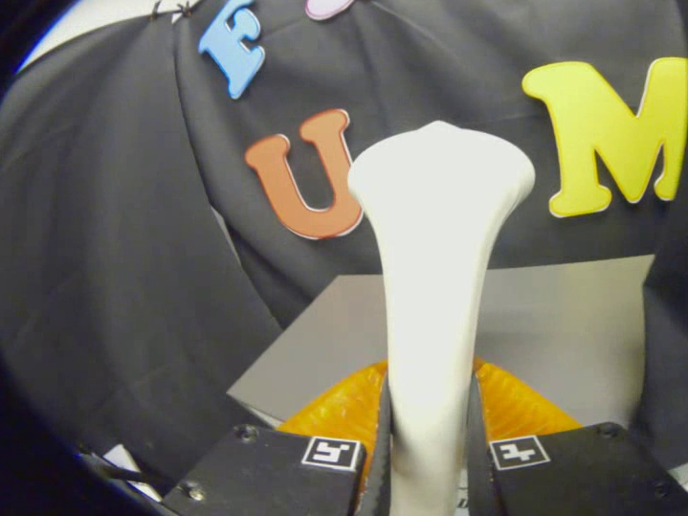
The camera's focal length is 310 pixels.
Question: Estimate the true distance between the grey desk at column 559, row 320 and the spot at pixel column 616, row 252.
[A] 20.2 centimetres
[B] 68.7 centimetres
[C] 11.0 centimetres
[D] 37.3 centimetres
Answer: [D]

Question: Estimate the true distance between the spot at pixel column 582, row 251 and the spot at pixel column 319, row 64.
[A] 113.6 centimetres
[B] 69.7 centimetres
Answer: [B]

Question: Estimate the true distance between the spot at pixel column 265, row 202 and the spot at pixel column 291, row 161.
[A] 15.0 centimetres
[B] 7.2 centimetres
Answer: [A]

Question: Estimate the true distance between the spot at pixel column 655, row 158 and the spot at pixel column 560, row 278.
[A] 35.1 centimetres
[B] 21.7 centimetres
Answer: [A]

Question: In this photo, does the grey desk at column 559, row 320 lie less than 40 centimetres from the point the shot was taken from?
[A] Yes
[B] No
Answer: [A]

